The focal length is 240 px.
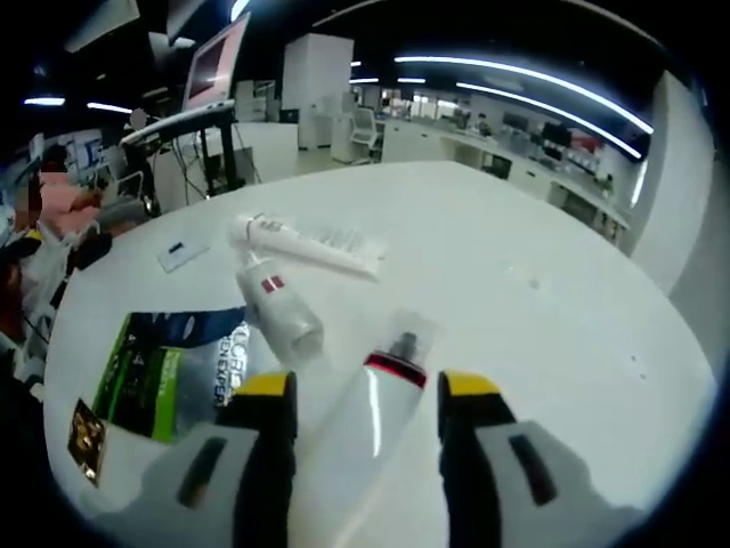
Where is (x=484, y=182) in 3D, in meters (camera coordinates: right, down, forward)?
(0.361, -0.265, 0.617)

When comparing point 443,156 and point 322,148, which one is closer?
point 443,156

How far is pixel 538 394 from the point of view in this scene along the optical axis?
132 mm

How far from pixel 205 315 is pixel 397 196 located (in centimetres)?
35.7

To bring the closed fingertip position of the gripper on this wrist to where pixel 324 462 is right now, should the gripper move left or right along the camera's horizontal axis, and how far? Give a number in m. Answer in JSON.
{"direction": "left", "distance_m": 0.029}

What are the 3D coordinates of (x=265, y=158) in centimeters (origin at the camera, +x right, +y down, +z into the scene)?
(-77.4, -88.8, 163.4)

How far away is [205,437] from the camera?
4.8 centimetres

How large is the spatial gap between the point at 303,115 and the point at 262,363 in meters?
4.60

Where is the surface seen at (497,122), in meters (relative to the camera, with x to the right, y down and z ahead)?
(2.674, -2.939, 3.542)

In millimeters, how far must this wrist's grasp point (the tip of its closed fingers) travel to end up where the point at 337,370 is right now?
39

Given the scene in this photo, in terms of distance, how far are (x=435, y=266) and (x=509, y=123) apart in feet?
16.82

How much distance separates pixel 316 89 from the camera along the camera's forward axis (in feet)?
11.12

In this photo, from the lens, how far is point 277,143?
162.3 centimetres

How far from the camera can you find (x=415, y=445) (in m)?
0.11

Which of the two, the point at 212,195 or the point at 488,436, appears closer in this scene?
the point at 488,436

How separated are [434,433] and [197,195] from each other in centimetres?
185.6

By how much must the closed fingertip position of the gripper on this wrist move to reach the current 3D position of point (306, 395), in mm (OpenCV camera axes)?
(-47, 23, 6)

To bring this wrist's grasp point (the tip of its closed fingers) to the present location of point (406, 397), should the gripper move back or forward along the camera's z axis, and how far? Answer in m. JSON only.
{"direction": "back", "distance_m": 0.024}

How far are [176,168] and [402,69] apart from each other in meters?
4.54

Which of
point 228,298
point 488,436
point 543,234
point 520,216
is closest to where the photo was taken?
point 488,436

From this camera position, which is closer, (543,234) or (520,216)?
(543,234)

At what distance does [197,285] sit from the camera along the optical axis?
19.8cm

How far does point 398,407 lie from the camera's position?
10.0 centimetres

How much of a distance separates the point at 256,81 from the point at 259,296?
551.9cm

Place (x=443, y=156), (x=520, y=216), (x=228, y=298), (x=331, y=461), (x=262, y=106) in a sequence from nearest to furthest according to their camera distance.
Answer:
(x=331, y=461) → (x=228, y=298) → (x=520, y=216) → (x=443, y=156) → (x=262, y=106)

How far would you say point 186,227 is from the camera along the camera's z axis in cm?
28.9

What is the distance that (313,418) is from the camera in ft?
0.40
